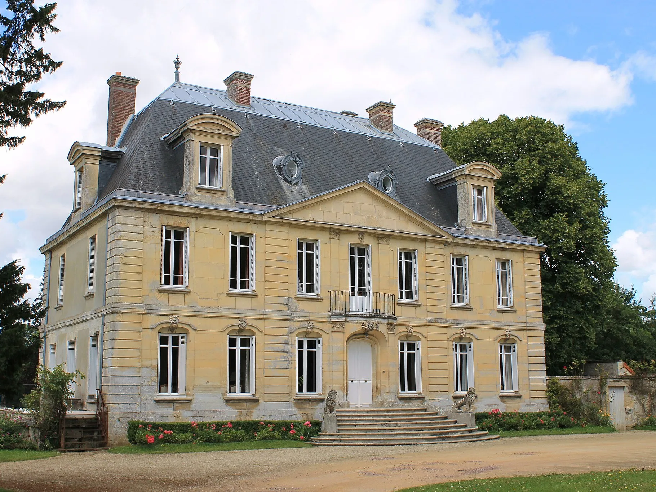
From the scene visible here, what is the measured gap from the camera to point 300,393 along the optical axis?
22.1 m

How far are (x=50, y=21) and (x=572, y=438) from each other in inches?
728

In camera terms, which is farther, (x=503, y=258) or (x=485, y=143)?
(x=485, y=143)

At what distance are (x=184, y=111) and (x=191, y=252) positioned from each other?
590 cm

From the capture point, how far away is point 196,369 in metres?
20.5

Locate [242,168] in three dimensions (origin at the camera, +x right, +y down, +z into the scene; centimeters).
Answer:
(-270, -243, 2306)

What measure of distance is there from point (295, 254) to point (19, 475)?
1084cm

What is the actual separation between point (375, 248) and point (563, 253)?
1148 centimetres

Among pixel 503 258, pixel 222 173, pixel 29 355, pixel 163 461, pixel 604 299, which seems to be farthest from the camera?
pixel 604 299

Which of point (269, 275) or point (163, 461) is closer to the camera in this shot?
point (163, 461)

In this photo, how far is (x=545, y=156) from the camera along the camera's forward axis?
107 ft

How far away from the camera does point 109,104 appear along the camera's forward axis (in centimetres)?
2594

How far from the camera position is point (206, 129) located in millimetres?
21435

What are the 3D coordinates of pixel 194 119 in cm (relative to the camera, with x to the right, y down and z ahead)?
(-384, -366, 2120)

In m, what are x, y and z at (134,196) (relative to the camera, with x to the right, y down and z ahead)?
(-5.34, -1.35, 20.27)

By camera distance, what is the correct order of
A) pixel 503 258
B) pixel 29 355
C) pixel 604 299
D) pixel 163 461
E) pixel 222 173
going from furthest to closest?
pixel 604 299 → pixel 503 258 → pixel 222 173 → pixel 163 461 → pixel 29 355

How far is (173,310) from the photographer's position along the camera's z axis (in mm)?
20392

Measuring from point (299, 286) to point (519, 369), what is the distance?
9.24 m

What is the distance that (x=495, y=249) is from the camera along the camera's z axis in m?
26.9

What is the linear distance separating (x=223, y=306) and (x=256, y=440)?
3.89 m

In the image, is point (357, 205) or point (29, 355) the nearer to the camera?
point (29, 355)

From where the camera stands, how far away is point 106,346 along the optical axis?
19.7 meters

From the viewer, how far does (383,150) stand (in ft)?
92.2
